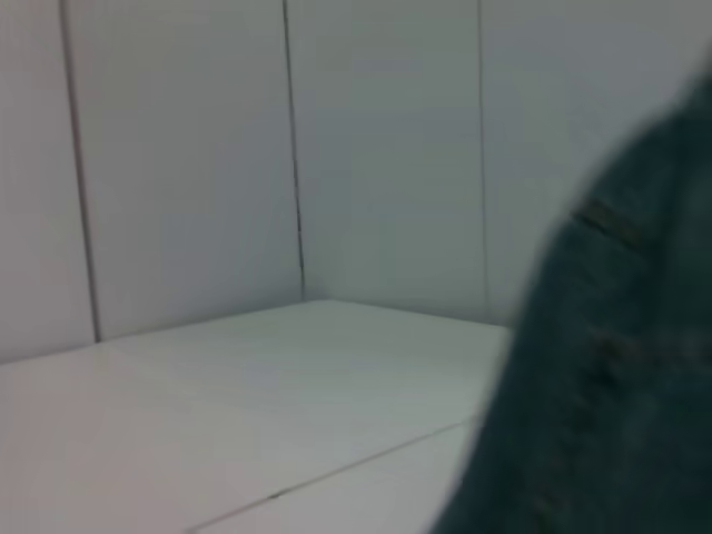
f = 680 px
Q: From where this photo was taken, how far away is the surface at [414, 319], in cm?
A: 94.8 centimeters
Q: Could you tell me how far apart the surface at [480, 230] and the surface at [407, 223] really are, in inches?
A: 5.4 inches
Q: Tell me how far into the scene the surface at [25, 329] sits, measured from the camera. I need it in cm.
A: 88.8 centimeters
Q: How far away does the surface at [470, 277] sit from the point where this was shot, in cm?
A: 95.2 centimeters
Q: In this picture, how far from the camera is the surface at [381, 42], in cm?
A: 104.1 centimeters
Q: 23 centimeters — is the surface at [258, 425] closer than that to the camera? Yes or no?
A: no
